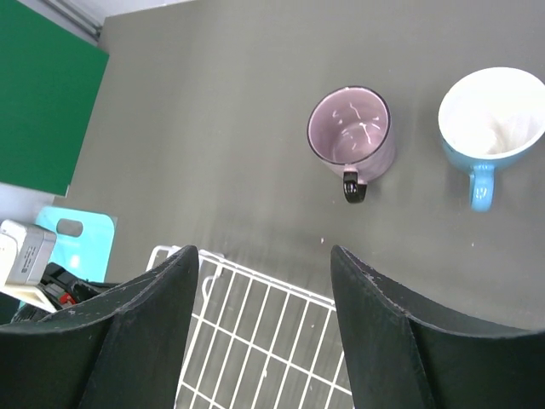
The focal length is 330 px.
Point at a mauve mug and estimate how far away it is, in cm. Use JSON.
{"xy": [351, 138], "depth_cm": 43.8}
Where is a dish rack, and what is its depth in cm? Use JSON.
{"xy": [264, 348], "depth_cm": 43.5}
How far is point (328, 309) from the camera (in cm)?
41.0
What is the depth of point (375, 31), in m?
0.46
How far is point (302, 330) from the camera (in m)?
0.42
